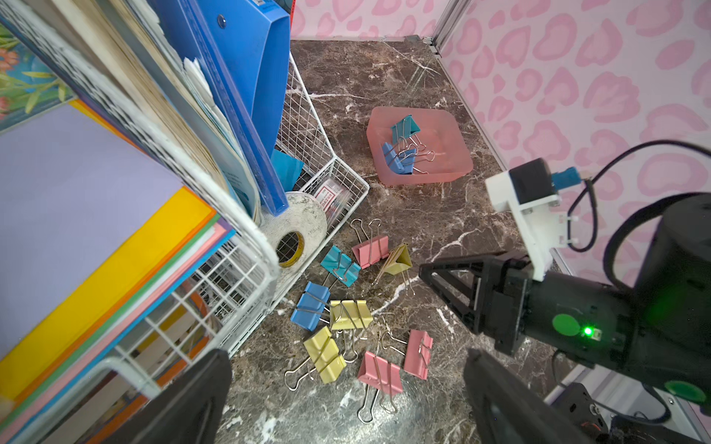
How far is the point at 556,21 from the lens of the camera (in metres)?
0.477

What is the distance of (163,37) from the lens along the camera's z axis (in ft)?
0.447

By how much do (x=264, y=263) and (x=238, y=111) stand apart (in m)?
0.111

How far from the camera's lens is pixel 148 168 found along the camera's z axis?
0.400ft

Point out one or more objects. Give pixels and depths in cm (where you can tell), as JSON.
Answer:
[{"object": "wire handles", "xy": [366, 403]}, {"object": "small pastel folded-metal binder clips", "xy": [350, 315], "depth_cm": 32.0}]

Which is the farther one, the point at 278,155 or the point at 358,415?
the point at 278,155

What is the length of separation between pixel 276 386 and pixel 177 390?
0.253m

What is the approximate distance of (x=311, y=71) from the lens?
0.477 metres

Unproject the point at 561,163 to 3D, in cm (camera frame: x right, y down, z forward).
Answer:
(45.6, -11.5, 52.8)

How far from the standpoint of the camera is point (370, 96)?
500 mm

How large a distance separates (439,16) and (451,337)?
2.260 feet

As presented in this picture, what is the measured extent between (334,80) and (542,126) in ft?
1.509

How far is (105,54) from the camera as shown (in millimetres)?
89

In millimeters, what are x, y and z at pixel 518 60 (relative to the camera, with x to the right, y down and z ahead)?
(379, -333, 548)

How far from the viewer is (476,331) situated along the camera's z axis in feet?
0.716

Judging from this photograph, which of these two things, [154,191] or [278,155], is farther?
[278,155]

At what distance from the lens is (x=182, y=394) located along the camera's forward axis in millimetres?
68

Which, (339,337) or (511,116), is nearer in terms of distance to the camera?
(339,337)
